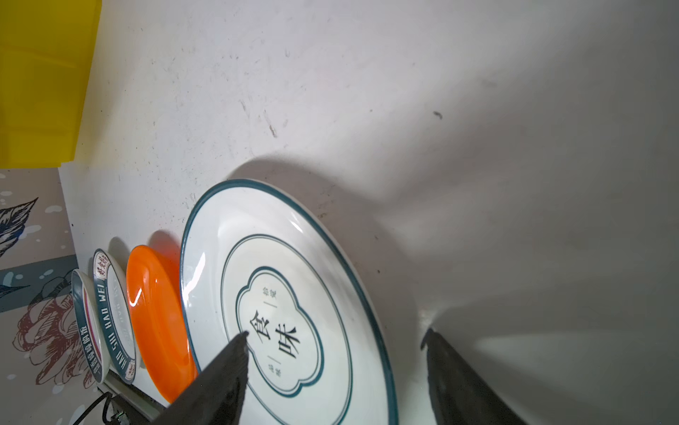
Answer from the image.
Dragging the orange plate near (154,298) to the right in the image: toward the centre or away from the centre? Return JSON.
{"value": "toward the centre"}
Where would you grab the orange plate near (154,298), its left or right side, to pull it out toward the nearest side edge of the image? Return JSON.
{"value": "left"}
